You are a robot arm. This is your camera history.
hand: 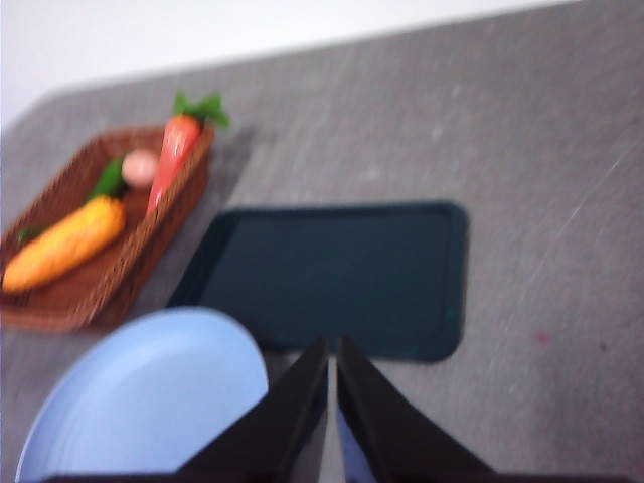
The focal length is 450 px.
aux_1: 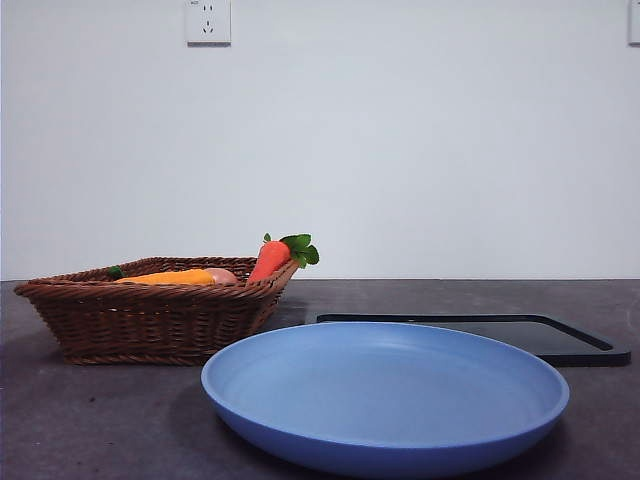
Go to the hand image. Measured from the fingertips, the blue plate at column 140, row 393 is 12.5 inches away.
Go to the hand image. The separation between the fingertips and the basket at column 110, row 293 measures 12.9 inches.
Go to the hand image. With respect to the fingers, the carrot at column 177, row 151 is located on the left.
